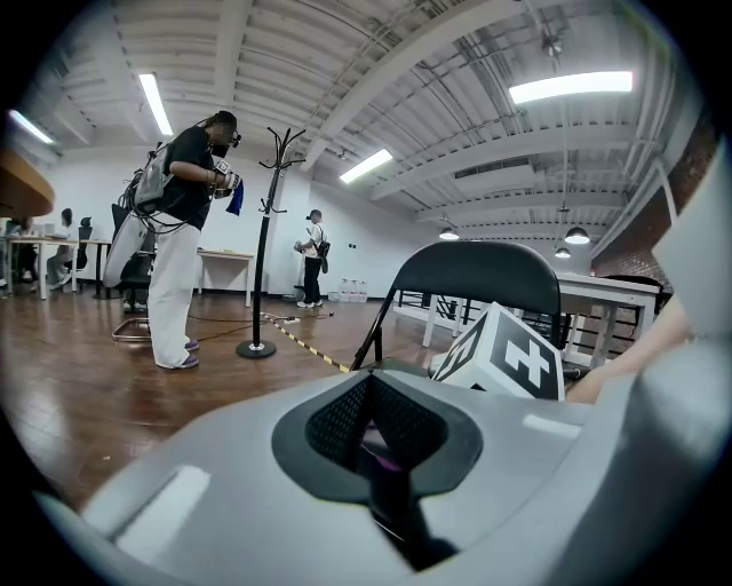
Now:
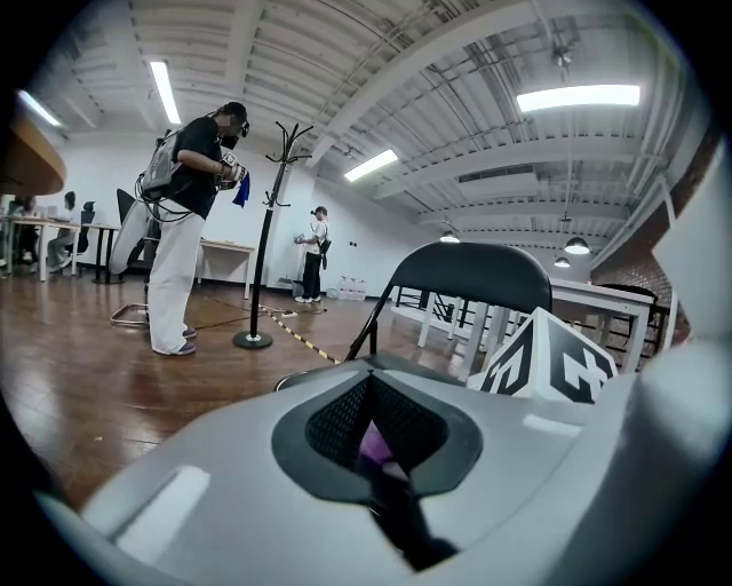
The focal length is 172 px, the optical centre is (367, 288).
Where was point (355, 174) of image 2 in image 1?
[350, 176]
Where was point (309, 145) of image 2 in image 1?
[302, 150]
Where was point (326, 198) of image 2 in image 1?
[322, 201]
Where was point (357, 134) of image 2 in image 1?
[350, 135]
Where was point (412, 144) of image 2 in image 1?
[406, 143]
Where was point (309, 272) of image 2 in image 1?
[309, 277]
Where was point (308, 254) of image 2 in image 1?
[307, 259]
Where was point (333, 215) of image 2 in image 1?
[330, 218]
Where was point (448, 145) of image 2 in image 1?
[442, 142]
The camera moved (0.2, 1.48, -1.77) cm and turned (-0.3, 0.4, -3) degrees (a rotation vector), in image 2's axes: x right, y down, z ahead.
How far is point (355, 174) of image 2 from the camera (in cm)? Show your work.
Same point in image 1: (350, 176)
Lens distortion: too large to triangulate
Depth ≈ 275.5 cm
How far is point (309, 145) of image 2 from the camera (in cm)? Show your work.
Same point in image 1: (302, 150)
Lens distortion: too large to triangulate
Depth ≈ 272.2 cm
